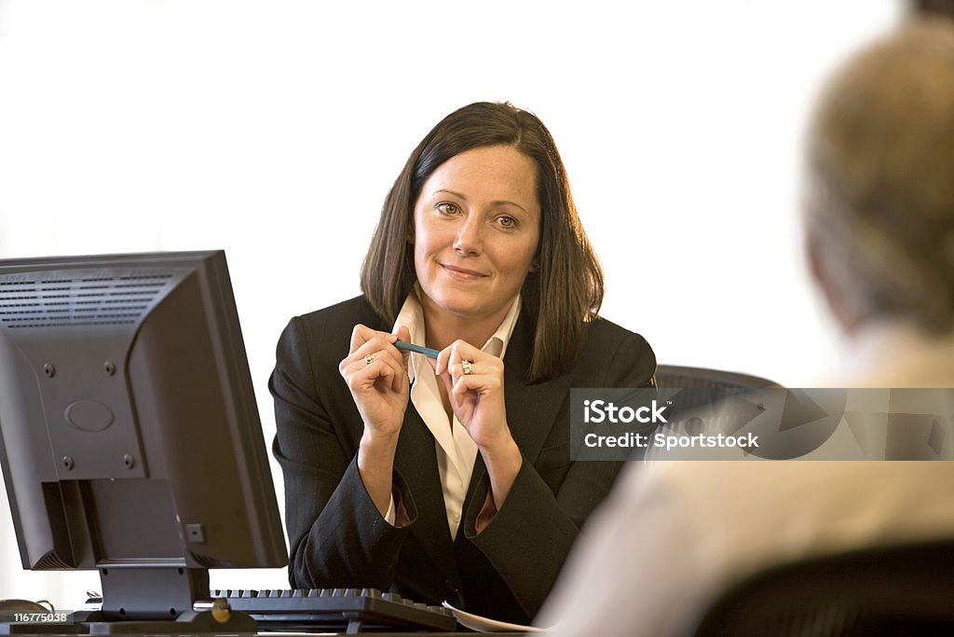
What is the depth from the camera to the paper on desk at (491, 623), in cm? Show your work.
Opposite edges: (441, 604), (542, 631)
Real span across the line of sight: about 10.6 cm
Apparent span = sqrt((542 - 441)^2 + (631 - 604)^2) = 105 px
Focal length: about 3610 px
Depth = focal length * real span / apparent span = 3610 * 10.6 / 105 = 364.4 cm
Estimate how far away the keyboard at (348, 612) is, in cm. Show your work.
Opposite edges: (232, 610), (445, 610)
Real span across the line of sight: about 21.8 cm
Apparent span = 445 - 232 = 213 px
Depth = focal length * real span / apparent span = 3610 * 21.8 / 213 = 369.5 cm
